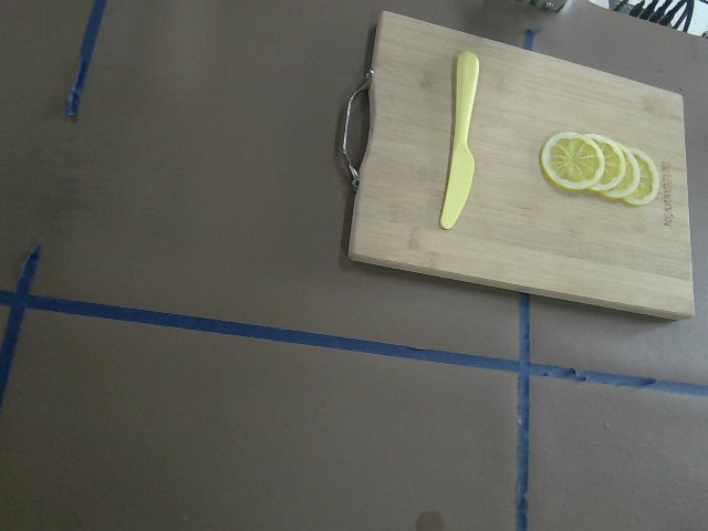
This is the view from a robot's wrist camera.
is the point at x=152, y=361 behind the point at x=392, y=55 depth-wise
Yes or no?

no

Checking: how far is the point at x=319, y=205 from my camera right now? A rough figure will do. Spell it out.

four hundred forty-two millimetres

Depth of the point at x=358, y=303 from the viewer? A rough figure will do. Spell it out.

four hundred thirty millimetres

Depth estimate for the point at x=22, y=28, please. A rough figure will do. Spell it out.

four hundred nineteen millimetres

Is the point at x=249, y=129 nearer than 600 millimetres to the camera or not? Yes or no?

yes

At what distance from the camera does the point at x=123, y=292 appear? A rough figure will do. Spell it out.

three hundred ninety-two millimetres

